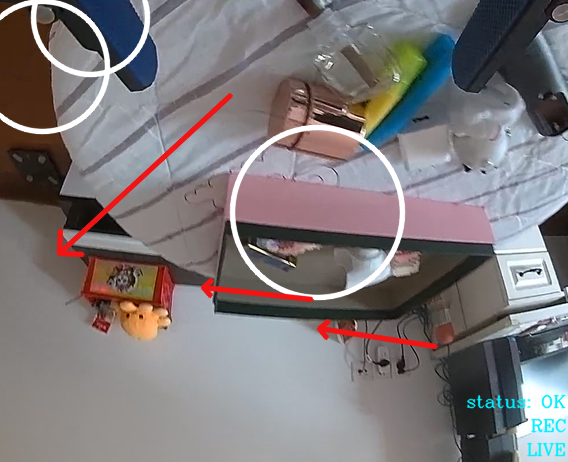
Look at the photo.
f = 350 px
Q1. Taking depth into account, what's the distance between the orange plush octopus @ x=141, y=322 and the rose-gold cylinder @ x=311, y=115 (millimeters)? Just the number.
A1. 1156

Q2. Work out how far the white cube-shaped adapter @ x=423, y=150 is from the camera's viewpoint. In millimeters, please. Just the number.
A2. 245

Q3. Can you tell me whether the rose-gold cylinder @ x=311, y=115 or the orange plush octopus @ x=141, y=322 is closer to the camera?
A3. rose-gold cylinder

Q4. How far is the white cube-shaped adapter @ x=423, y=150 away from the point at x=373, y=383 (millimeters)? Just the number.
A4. 1312

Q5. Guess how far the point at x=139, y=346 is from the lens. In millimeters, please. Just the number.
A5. 1287

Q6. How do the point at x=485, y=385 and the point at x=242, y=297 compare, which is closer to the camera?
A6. point at x=242, y=297

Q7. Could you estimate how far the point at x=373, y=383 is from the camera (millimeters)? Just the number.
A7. 1330

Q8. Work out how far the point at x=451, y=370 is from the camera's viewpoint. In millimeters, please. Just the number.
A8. 1281

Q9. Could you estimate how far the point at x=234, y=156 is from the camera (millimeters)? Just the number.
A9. 280

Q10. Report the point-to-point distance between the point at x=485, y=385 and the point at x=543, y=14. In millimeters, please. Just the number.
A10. 1350

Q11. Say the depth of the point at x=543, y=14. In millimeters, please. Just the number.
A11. 52

